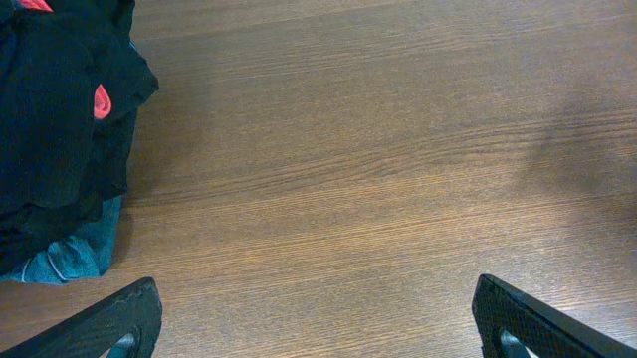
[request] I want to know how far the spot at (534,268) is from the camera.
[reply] 325mm
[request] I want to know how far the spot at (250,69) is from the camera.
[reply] 446mm
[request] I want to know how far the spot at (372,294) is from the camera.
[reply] 322mm
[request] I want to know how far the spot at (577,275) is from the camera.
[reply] 320mm
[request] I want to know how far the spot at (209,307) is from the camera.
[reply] 325mm
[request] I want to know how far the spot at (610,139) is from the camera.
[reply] 377mm
